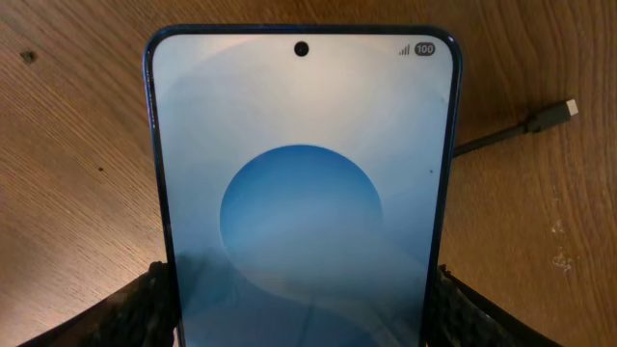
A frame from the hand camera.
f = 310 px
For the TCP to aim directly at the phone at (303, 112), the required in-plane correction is 0.0 centimeters to the left and 5.2 centimeters up.
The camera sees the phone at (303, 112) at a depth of 7.5 centimeters.
